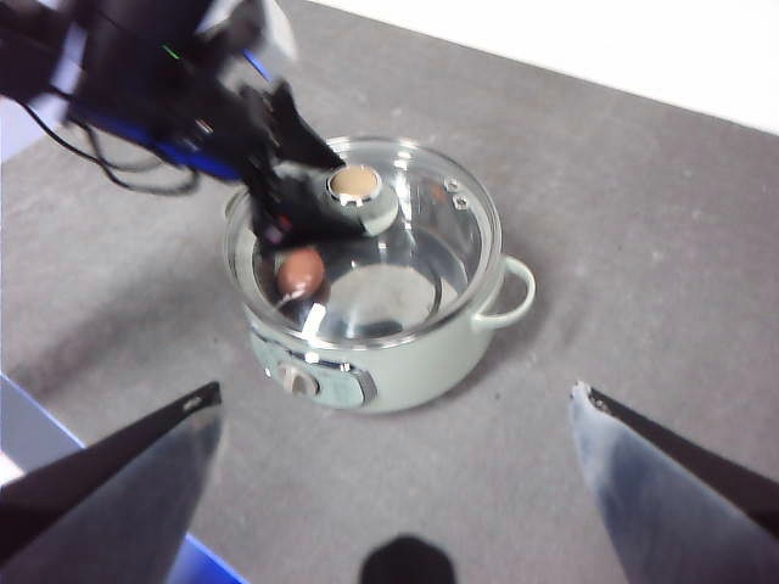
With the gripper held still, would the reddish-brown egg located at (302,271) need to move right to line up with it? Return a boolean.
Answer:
true
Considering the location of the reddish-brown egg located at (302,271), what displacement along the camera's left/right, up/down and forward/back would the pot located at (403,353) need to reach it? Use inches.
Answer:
left by 3.9 inches, up by 2.6 inches, forward by 4.4 inches
